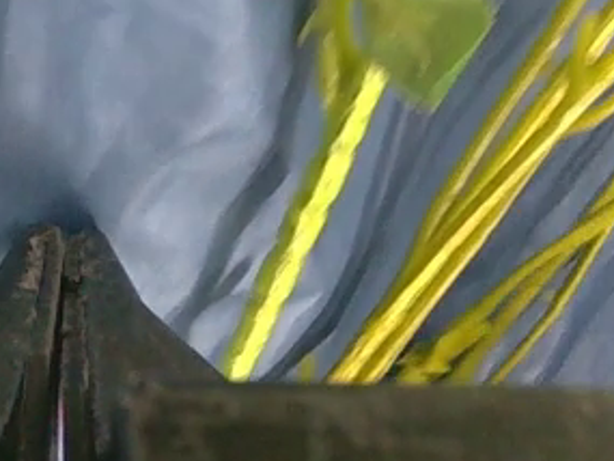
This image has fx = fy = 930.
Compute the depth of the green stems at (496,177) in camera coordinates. 0.182 meters
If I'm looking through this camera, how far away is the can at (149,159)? I don't see a can.
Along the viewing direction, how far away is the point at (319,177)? 0.152 meters
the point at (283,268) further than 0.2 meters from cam no
